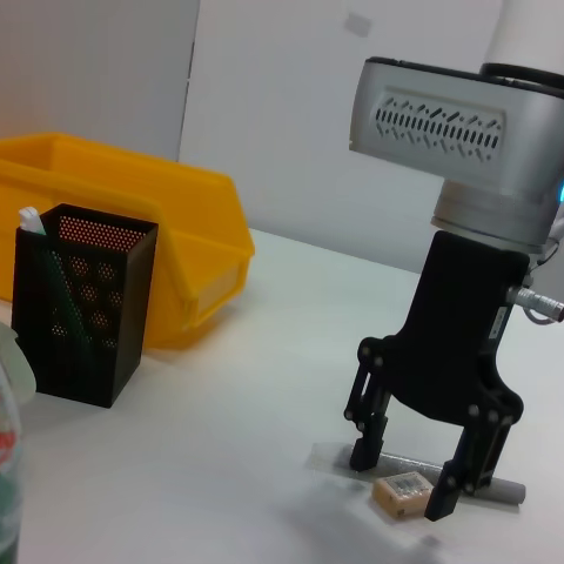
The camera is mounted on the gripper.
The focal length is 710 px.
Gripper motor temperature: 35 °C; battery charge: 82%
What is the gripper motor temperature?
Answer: 35 °C
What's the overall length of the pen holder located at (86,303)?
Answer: 13.0 centimetres or so.
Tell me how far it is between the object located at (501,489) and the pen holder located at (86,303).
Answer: 27.9 centimetres
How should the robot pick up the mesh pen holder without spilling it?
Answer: Grip its sides gently and keep it upright.
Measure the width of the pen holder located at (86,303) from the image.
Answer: Probably around 9.2 centimetres.
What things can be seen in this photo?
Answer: A yellow plastic bin, a black mesh holder with something white-tipped in it, a robot arm with a black gripper, a grey rod, a small tan block and part of a clear object at the left edge, on a white table.
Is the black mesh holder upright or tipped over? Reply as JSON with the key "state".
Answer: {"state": "upright"}
